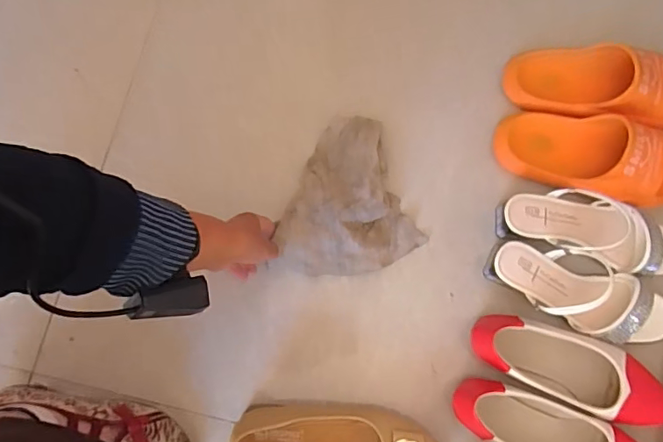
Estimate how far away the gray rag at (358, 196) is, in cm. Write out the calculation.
Edge pixels: (350, 116), (350, 276)
Actual size ≈ 20.9 cm
Apparent size = 276 - 116 = 160 px
Focal length ≈ 520 px
Distance from the camera = focal length * actual size / apparent size = 520 * 20.9 / 160 = 67.9 cm
